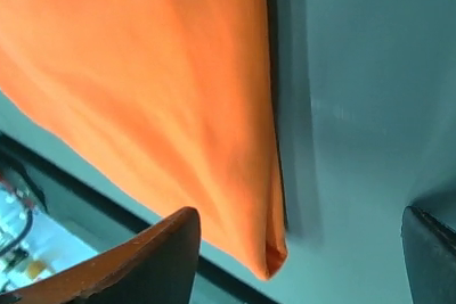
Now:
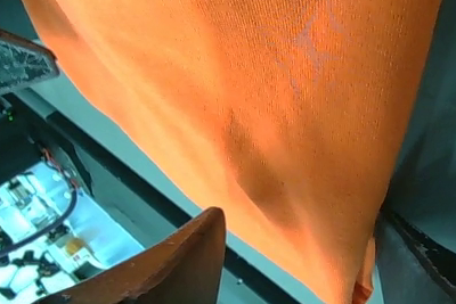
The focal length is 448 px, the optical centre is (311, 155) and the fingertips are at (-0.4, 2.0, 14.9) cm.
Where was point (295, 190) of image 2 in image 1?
[202, 172]
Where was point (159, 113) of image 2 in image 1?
[91, 124]
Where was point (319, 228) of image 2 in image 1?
[224, 199]
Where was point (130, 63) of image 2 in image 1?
[60, 85]
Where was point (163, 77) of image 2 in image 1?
[88, 94]
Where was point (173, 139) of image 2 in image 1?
[107, 145]
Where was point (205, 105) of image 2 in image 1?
[124, 113]
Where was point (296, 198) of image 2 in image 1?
[205, 178]
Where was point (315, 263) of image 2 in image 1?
[228, 229]
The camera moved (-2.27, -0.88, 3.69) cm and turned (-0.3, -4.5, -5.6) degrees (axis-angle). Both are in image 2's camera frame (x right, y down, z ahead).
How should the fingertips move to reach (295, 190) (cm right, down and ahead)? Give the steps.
In image 1: (202, 172)
Lens distortion: small
With the camera's turn undone = (202, 172) rotated by (0.3, 4.5, 5.6) degrees = (238, 161)
Parallax in x = 238 - 295 = -57 px
Pixels from centre = 238 - 311 = -73 px
Depth = (focal length · move right - pixels from centre · move ahead) / parallax = (448 · (-2.27) - (-73) · 3.69) / (-57) = (-1016.96 - (-269.37)) / (-57) = -747.59 / (-57) = 13.1 cm
Right of the camera = (x - centre x) · depth / focal length = (295 - 311) · 13.1 / 448 = -0.5 cm
Down from the camera = (y - centre y) · depth / focal length = (190 - 155) · 13.1 / 448 = 1.0 cm
From the fingertips = (right, down, depth) - fingertips = (-0.5, 1.0, 13.1) - (-0.4, 2.0, 14.9) = (-0.1, -1.0, -1.8) cm
Would closing now pinch that exact spot? no
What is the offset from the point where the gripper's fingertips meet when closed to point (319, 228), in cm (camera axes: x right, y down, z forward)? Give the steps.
In image 1: (224, 199)
Lens distortion: small
With the camera's turn undone = (224, 199) rotated by (0.3, 4.5, 5.6) degrees = (256, 189)
Parallax in x = 256 - 319 = -63 px
Pixels from centre = 256 - 311 = -55 px
Depth = (focal length · move right - pixels from centre · move ahead) / parallax = (448 · (-2.27) - (-55) · 3.69) / (-63) = (-1016.96 - (-202.95)) / (-63) = -814.01 / (-63) = 12.9 cm
Right of the camera = (x - centre x) · depth / focal length = (319 - 311) · 12.9 / 448 = 0.2 cm
Down from the camera = (y - centre y) · depth / focal length = (228 - 155) · 12.9 / 448 = 2.1 cm
From the fingertips = (right, down, depth) - fingertips = (0.2, 2.1, 12.9) - (-0.4, 2.0, 14.9) = (0.6, 0.1, -2.0) cm
Would closing now pinch that exact spot? maybe
